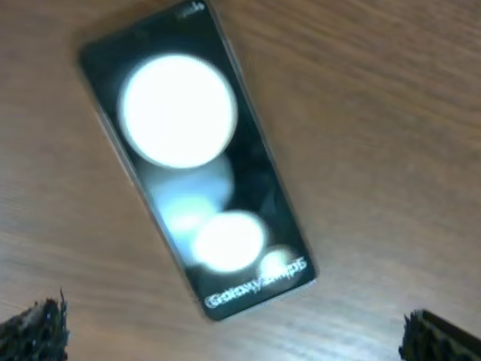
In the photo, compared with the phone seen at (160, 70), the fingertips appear lower.
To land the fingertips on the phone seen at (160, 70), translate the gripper 0.041m to the left, 0.049m up and 0.124m forward.
